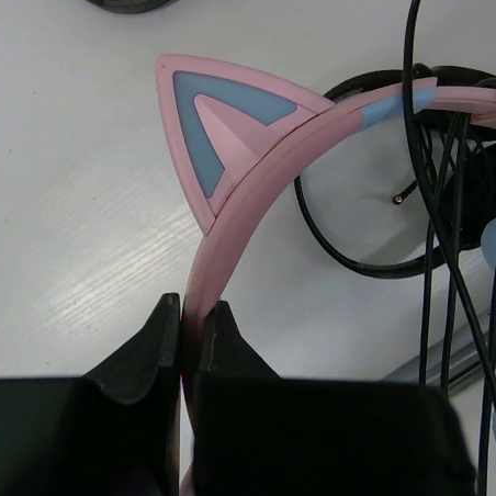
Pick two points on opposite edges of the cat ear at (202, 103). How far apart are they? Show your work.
True span ≈ 4.1 cm
Edges: (158, 59), (260, 159)
Apparent span = √((260 - 158)² + (159 - 59)²) = 143 px
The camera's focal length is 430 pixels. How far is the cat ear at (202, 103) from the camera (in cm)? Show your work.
Depth = focal length · true span / apparent span = 430 · 4.1 / 143 = 12.3 cm
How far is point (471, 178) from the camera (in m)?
0.305
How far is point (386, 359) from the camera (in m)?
0.358
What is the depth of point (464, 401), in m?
0.355
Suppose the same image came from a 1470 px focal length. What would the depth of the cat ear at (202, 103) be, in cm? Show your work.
Depth = focal length · true span / apparent span = 1470 · 4.1 / 143 = 42.1 cm
